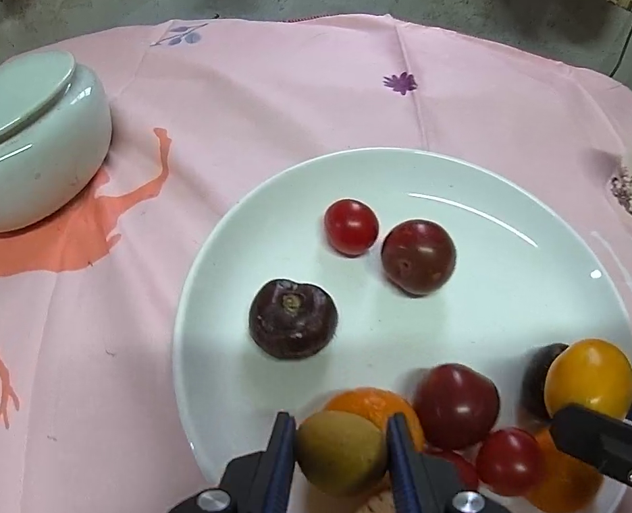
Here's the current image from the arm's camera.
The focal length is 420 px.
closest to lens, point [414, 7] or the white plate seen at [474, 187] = white plate seen at [474, 187]
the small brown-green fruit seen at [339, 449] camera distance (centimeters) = 10
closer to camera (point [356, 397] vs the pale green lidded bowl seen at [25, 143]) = point [356, 397]
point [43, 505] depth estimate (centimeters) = 14
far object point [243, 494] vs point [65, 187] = point [65, 187]
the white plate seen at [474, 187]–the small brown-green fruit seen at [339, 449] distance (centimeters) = 21
